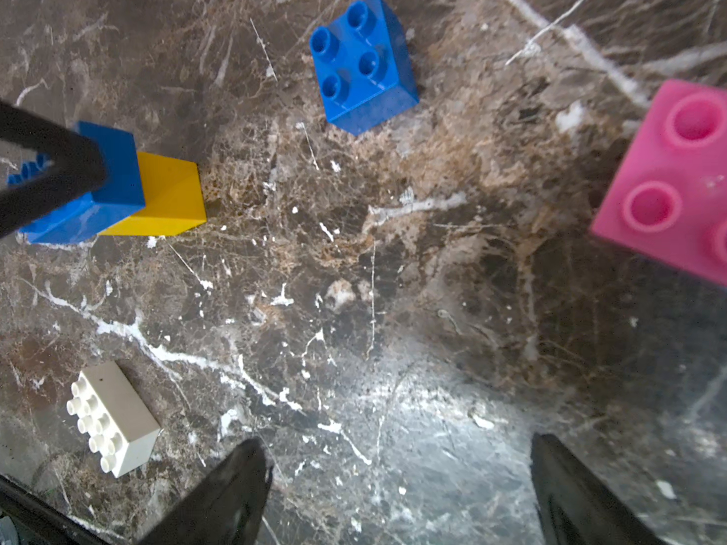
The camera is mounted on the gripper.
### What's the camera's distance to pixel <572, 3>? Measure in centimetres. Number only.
9.8

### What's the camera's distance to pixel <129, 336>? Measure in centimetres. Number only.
25.1

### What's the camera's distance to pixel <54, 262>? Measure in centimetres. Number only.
30.1

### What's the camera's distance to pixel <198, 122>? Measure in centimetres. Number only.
19.6

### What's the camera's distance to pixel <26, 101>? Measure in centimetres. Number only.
30.5

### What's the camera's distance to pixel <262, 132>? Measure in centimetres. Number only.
17.1

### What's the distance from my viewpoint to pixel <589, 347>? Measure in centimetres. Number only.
10.4

